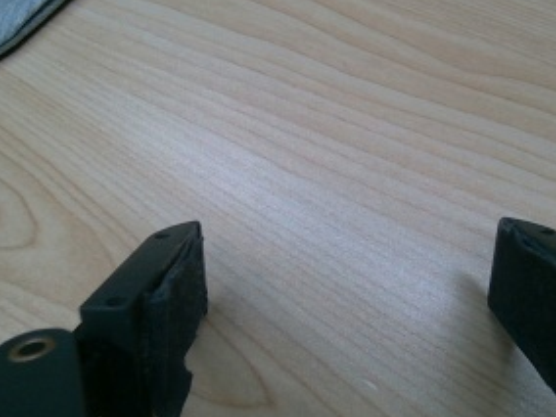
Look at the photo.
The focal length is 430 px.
> what is distance of the spot at (527, 369) to the camera
93 millimeters.
> Is the spot at (316, 67) or is the spot at (169, 275) the farther one from the camera?
The spot at (316, 67).
> How much further from the lens than the spot at (2, 235) is the spot at (26, 10)?
41 millimeters.
> How much distance separates the camera from the spot at (38, 325)?
108 millimeters.
> Measure the straight-line distance from the spot at (169, 275) to the spot at (38, 325).
57 millimeters.
> What's the range from the camera to the spot at (523, 114)?
130 millimeters.
> Measure the straight-line distance from the spot at (527, 369) to the spot at (316, 67).
111 millimeters.
